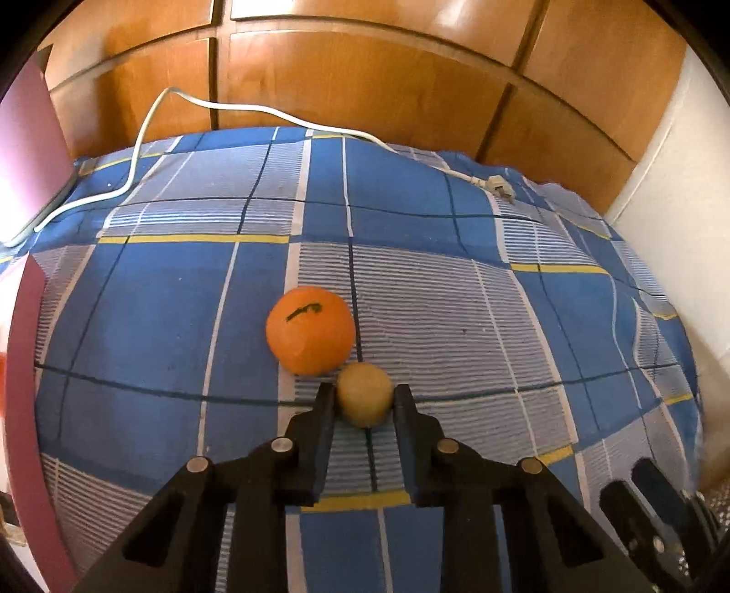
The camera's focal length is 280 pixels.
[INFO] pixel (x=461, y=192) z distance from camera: 225mm.
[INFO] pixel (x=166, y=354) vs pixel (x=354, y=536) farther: Pixel (x=166, y=354).
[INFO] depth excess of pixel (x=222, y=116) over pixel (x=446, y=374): 121mm.
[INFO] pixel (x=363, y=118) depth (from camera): 302mm.
